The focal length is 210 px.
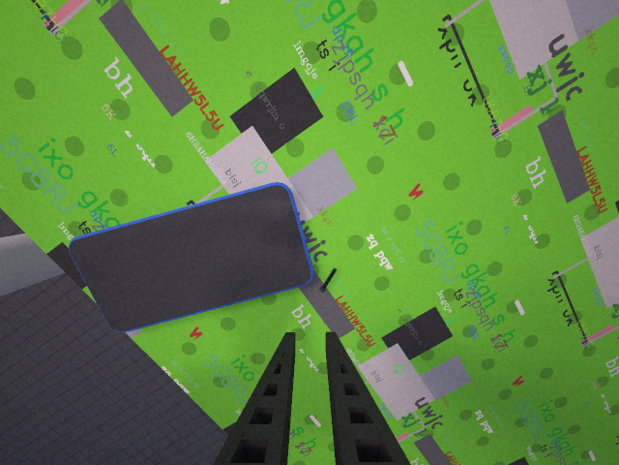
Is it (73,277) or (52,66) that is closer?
(52,66)

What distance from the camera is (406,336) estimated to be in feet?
0.590

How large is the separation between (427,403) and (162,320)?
0.785 ft

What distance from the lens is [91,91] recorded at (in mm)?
134

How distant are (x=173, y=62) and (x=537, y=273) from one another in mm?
301

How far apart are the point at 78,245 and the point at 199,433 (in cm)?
137.3

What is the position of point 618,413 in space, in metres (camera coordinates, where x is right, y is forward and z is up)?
(0.296, 0.205, -0.173)

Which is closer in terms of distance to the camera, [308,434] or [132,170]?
[132,170]

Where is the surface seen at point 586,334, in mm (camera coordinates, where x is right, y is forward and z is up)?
(239, 185, -88)

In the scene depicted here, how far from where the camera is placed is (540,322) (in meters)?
0.181

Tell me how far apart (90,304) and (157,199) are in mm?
1128

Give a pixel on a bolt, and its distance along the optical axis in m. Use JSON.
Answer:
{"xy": [328, 280], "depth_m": 0.163}

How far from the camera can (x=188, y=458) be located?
1077 mm

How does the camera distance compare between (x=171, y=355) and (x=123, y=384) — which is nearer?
(x=171, y=355)

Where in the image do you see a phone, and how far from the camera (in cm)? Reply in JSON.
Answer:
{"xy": [195, 258], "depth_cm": 15.1}

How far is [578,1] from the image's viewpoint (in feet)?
0.432

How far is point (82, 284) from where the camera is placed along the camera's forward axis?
161 millimetres

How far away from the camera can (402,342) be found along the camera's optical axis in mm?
181

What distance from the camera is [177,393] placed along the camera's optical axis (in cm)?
99.0
